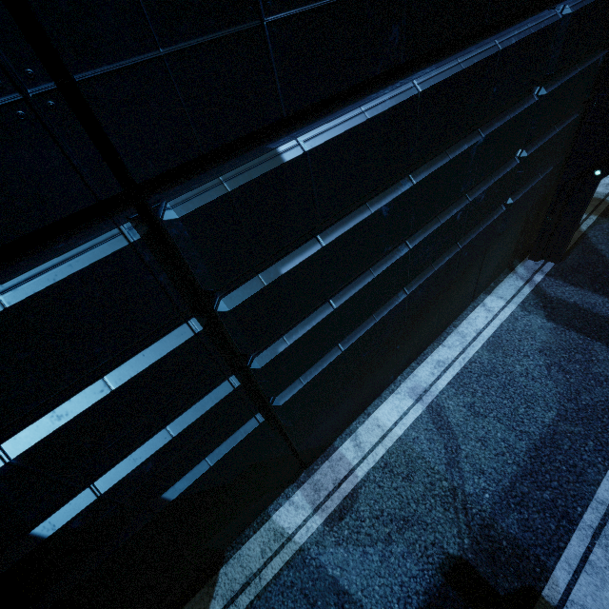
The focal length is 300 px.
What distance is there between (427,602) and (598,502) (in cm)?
326

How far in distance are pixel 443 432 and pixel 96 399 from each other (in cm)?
622

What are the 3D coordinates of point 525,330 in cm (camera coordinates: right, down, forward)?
(543, 64, 747)

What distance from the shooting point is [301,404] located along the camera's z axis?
14.4 feet

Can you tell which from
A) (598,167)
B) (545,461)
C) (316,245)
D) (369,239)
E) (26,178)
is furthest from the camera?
(598,167)

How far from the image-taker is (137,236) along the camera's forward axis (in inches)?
78.1

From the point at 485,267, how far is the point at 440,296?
2.11 metres

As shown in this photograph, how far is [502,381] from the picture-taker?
265 inches

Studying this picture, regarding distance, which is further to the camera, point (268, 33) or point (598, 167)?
point (598, 167)

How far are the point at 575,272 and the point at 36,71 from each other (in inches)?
440

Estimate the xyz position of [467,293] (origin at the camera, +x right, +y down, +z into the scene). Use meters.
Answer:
(4.11, -0.28, 7.67)

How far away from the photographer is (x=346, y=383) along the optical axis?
18.3ft

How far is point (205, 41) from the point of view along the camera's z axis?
1901mm

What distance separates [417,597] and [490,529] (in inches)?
63.1

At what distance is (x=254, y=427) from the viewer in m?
3.91

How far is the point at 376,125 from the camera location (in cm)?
284

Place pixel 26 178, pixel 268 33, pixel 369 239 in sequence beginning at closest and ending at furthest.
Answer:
pixel 26 178
pixel 268 33
pixel 369 239

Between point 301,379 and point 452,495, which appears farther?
point 452,495

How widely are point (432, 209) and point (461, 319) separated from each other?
15.9ft

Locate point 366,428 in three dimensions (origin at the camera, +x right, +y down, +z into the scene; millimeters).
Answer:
(1350, 2691, 6598)

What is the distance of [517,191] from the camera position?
621cm

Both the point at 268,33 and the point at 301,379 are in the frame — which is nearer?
the point at 268,33

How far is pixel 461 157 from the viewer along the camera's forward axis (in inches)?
160
